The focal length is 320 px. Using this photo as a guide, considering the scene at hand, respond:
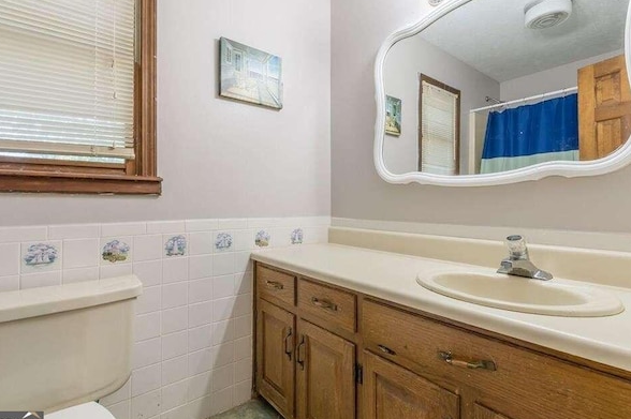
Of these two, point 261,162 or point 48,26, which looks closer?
point 48,26

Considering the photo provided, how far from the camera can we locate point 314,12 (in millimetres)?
1899

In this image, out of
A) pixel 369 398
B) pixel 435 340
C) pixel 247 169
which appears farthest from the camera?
pixel 247 169

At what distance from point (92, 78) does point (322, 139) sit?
1141mm

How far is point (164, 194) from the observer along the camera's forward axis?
1389 mm

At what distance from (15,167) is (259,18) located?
124 cm

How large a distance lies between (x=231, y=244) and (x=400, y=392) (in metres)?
0.98

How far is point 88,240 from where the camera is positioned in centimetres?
122

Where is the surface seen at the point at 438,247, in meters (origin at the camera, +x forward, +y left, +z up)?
(1.39, -0.53, -0.16)

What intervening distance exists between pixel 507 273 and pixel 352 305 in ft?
1.71

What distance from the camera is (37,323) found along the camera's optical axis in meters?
0.95

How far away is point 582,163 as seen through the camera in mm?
1032

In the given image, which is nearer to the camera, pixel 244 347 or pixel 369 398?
pixel 369 398

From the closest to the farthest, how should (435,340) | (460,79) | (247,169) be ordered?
(435,340) < (460,79) < (247,169)

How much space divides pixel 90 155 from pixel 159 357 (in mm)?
871

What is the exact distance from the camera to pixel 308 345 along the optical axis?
4.21ft

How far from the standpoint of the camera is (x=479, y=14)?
131 cm

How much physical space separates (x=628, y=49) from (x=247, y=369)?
194cm

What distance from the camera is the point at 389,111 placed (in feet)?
5.39

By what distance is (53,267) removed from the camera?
3.79ft

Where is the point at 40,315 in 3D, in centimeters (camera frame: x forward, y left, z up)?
(95, 80, -31)

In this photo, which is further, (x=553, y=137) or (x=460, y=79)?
(x=460, y=79)

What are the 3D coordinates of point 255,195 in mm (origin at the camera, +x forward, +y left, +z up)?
(1660, 303, 72)
